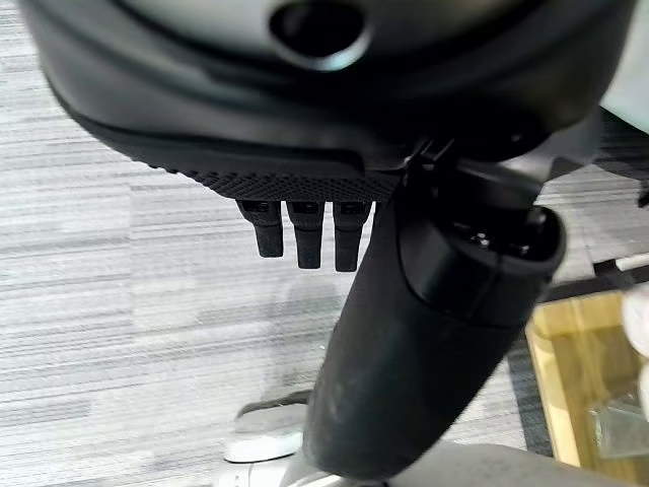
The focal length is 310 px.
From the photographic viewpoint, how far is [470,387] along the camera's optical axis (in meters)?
0.07

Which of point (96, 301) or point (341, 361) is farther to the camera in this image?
point (96, 301)

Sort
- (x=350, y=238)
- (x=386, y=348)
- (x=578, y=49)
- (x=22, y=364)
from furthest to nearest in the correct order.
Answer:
1. (x=22, y=364)
2. (x=350, y=238)
3. (x=386, y=348)
4. (x=578, y=49)

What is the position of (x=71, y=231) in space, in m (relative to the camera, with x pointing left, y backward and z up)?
(0.478, -0.548, 0.045)

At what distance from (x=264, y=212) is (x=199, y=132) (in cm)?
6.8

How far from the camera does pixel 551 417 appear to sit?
49.6 cm

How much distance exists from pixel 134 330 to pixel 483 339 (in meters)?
0.61

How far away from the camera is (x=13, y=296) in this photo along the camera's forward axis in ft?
1.71

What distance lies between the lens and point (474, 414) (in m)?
0.57

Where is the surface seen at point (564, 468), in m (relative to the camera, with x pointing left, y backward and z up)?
(-0.112, -0.153, -0.105)

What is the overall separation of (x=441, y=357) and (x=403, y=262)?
0.02 metres

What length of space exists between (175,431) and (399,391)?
0.57 metres

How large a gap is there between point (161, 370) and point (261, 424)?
0.19m

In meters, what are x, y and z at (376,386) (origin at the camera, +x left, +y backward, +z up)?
(-0.009, -0.078, -0.033)

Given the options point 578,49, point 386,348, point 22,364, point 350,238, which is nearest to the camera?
point 578,49

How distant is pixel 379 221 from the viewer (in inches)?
2.88

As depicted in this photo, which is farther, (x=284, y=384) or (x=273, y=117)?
(x=284, y=384)

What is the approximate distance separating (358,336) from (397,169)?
0.134ft

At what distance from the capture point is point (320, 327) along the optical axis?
1.837ft

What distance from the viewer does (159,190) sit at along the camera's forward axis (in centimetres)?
57.4

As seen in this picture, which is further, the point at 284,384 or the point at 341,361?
the point at 284,384

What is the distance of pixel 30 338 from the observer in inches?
20.14

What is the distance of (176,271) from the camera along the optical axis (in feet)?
1.81
